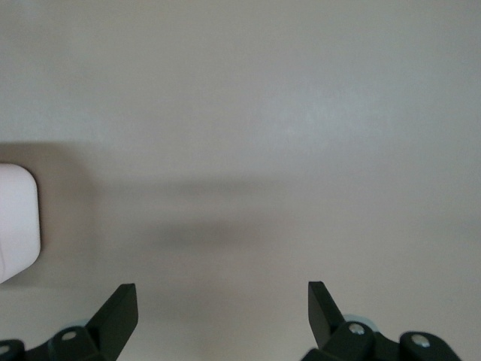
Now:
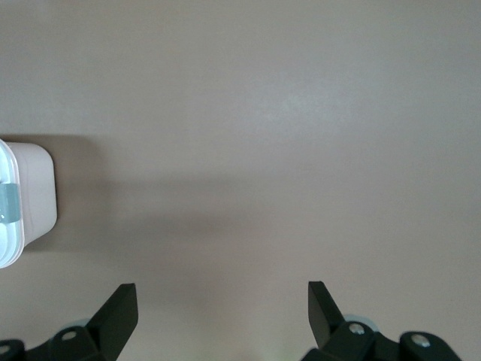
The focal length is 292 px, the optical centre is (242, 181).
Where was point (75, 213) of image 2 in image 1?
[61, 242]
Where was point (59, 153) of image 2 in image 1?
[43, 172]
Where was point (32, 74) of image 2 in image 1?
[11, 82]
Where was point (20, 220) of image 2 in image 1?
out of view
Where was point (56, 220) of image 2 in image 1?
[40, 252]
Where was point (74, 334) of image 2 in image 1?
on the gripper
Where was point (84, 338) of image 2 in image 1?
on the gripper
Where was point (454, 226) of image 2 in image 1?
out of view
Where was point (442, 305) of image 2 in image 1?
out of view
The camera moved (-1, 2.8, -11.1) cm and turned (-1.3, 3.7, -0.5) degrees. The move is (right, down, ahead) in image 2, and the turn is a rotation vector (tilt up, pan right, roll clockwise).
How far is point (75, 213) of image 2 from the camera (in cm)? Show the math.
In image 1: (61, 242)
Lens distortion: small
Without the rotation = (61, 242) rotated by (1.3, -3.7, 0.5) degrees = (34, 236)
Shift in x = 34 - 75 = -41 px
Pixels from centre = 34 - 242 = -208 px
Depth = (focal length · move right - pixels from centre · move ahead) / shift = (292 · (-1) - (-208) · (-11.1)) / (-41) = (-292 - 2308.8) / (-41) = -2600.8 / (-41) = 63.4 cm
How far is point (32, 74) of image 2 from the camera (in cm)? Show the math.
In image 1: (11, 82)
Lens distortion: small
Without the rotation = (11, 82) rotated by (1.3, -3.7, 0.5) degrees = (-23, 66)
Shift in x = -23 - 32 = -55 px
Pixels from centre = -23 - 242 = -265 px
Depth = (focal length · move right - pixels from centre · move ahead) / shift = (292 · (-1) - (-265) · (-11.1)) / (-55) = (-292 - 2941.5) / (-55) = -3233.5 / (-55) = 58.8 cm
